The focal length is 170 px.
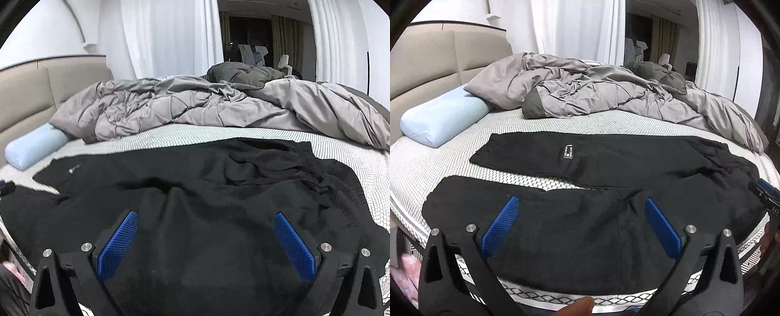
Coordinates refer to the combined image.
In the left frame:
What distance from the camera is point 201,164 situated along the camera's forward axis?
1.115 feet

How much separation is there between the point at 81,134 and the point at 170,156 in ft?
2.09

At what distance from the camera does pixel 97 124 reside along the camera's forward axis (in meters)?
0.69

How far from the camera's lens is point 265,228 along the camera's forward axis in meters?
0.15

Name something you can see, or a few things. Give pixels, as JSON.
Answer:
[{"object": "pants", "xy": [225, 185]}]

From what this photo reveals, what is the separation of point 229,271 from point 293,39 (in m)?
4.13

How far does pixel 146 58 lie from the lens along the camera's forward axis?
5.423 feet

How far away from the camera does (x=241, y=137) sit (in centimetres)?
40.6

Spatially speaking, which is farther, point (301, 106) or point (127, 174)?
point (301, 106)

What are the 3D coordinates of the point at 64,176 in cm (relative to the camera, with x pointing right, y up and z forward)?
(-38.3, -4.8, 36.4)

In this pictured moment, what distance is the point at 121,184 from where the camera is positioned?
0.27 meters

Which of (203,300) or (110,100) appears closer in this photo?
(203,300)

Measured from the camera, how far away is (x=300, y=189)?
7.52 inches

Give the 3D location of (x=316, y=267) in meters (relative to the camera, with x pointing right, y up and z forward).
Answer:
(0.056, -0.051, 0.046)

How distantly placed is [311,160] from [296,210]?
0.553 feet

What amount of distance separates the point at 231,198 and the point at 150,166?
0.707 ft

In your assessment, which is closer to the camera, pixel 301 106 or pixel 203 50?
pixel 301 106

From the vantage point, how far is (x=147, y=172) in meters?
0.32
